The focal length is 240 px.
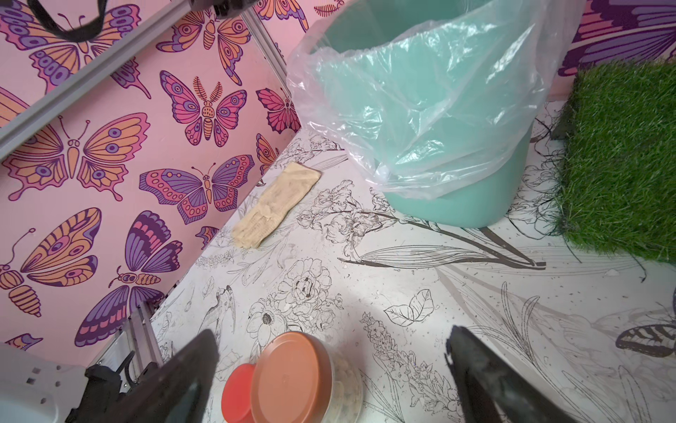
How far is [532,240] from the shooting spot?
29.3 cm

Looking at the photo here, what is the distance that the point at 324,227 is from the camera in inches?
18.64

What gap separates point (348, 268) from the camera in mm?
396

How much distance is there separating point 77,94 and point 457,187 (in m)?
0.686

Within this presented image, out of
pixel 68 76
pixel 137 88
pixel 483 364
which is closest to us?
pixel 483 364

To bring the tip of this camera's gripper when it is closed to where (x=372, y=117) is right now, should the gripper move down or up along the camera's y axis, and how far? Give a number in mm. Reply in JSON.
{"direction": "up", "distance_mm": 124}

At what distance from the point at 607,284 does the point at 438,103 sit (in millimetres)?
254

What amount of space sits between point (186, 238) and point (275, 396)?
0.585 metres

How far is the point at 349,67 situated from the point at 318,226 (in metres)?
0.324

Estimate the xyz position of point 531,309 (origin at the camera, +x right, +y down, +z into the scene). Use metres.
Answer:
(0.217, 0.103, 0.257)

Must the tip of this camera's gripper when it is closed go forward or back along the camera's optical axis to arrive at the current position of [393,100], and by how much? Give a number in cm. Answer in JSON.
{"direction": "forward", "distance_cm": 9.8}

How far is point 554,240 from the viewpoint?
11.11 inches

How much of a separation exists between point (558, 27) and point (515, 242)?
22.2 centimetres

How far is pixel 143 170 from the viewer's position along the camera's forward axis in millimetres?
576

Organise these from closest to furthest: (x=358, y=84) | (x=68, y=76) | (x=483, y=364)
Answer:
1. (x=483, y=364)
2. (x=358, y=84)
3. (x=68, y=76)

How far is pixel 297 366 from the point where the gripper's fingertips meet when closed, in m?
0.166

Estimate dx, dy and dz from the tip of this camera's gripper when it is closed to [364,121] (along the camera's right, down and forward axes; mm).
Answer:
(28, -122, 117)

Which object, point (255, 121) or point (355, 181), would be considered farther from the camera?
point (255, 121)

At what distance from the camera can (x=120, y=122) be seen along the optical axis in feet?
1.743

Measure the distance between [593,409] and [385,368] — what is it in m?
0.182

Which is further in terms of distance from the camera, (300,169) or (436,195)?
(300,169)

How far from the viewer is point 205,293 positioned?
0.535 metres

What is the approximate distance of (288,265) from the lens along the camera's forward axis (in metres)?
0.462

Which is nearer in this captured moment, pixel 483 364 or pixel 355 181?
pixel 483 364

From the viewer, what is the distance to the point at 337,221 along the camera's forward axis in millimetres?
465

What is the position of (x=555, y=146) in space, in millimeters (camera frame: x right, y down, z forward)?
(324, -82, 345)

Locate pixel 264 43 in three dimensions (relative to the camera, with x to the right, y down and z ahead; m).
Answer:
(-0.200, -0.449, 0.699)
